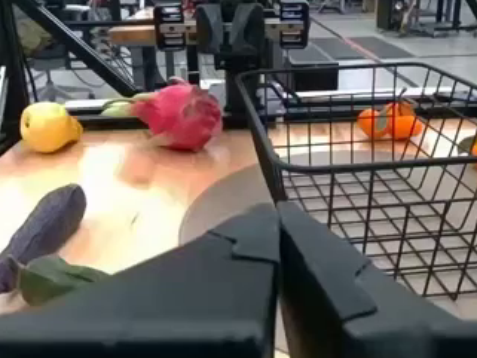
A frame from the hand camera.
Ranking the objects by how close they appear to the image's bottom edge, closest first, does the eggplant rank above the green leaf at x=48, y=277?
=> no
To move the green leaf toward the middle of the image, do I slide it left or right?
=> right
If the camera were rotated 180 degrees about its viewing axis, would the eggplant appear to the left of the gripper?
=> no
